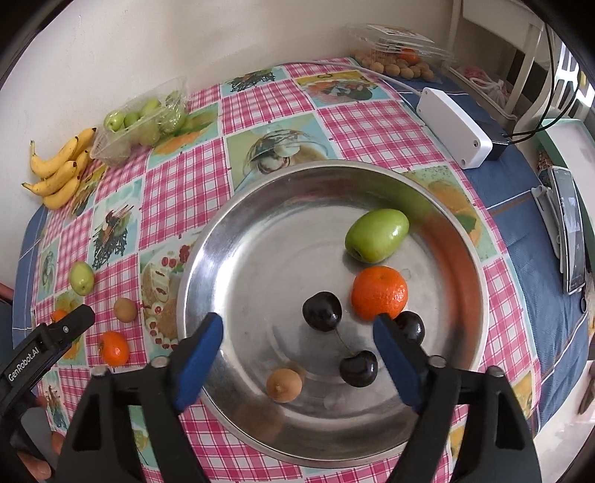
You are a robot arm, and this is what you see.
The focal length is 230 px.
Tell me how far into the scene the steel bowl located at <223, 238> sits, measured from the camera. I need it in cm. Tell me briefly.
The steel bowl located at <223, 238> lies at roughly 17.7 centimeters from the camera.
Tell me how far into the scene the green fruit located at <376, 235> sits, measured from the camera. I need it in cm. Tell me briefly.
The green fruit located at <376, 235> lies at roughly 15.4 centimeters from the camera.
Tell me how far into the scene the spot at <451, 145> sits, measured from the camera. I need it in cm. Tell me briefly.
The spot at <451, 145> lies at roughly 20.3 centimeters from the camera.
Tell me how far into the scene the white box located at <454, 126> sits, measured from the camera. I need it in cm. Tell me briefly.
The white box located at <454, 126> lies at roughly 18.6 centimeters from the camera.
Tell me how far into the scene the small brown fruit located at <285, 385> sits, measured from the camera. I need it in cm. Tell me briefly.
The small brown fruit located at <285, 385> lies at roughly 13.7 centimeters from the camera.
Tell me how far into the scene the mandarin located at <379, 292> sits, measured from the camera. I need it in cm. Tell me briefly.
The mandarin located at <379, 292> lies at roughly 13.8 centimeters from the camera.
